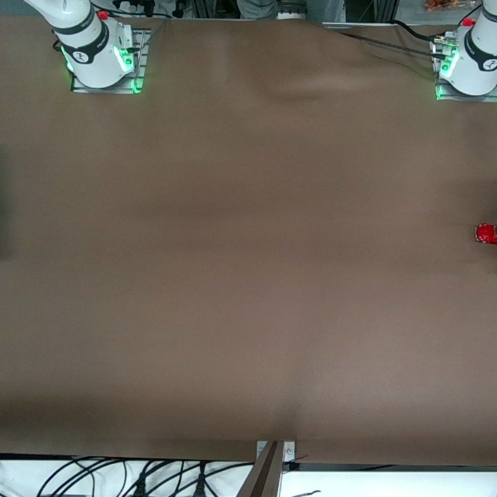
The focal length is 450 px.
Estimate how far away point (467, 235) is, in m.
1.12
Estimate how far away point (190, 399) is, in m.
1.00
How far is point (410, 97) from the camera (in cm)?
124.1
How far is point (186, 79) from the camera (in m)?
1.27
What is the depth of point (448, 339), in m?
1.04
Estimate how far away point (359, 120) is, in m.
1.22
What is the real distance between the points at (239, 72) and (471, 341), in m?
0.92
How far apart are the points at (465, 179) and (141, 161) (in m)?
0.85
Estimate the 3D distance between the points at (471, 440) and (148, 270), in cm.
82.4
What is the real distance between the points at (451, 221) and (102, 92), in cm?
100.5
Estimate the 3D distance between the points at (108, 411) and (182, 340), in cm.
21.6
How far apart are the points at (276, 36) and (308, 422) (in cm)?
103.9
